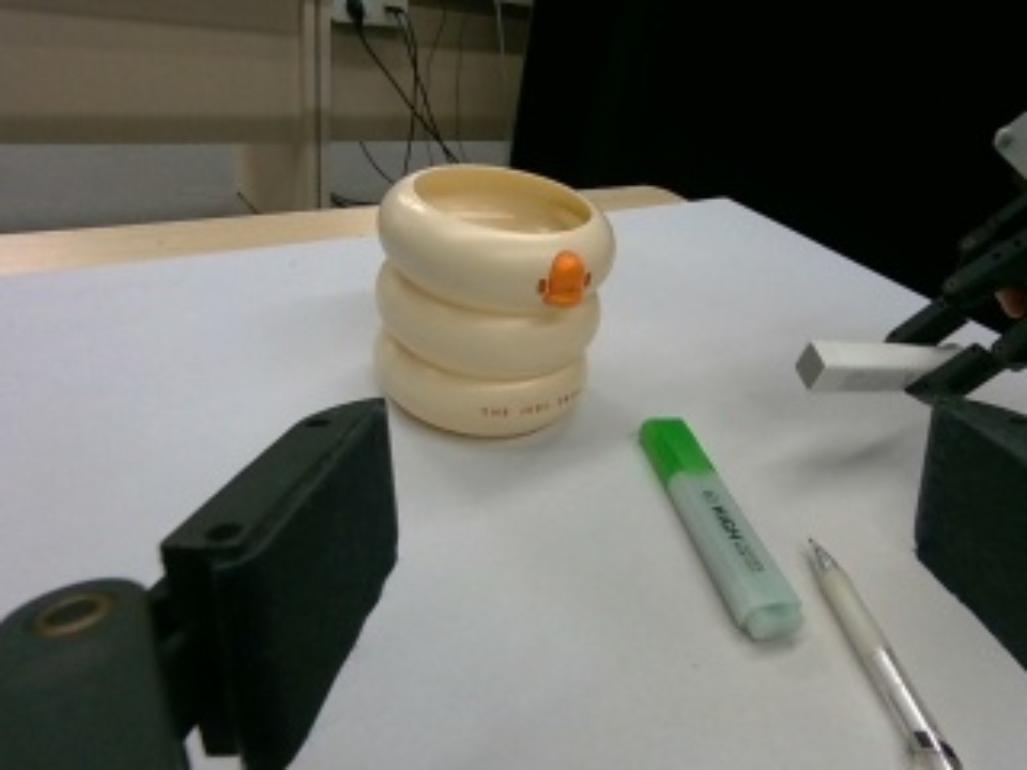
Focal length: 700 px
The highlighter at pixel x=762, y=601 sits 25.4cm from the camera.
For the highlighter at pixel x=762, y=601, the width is 2.2cm.
